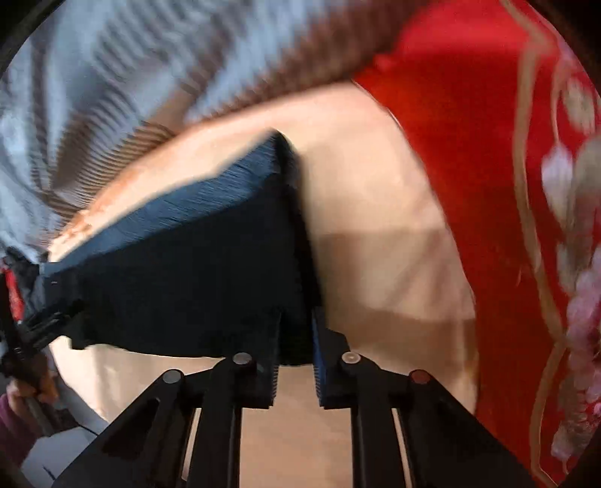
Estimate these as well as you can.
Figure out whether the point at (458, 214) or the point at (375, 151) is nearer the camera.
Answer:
The point at (458, 214).
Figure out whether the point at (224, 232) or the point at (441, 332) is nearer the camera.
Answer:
The point at (441, 332).
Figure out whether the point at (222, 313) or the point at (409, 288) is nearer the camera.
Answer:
The point at (409, 288).
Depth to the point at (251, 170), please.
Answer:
6.1 in.
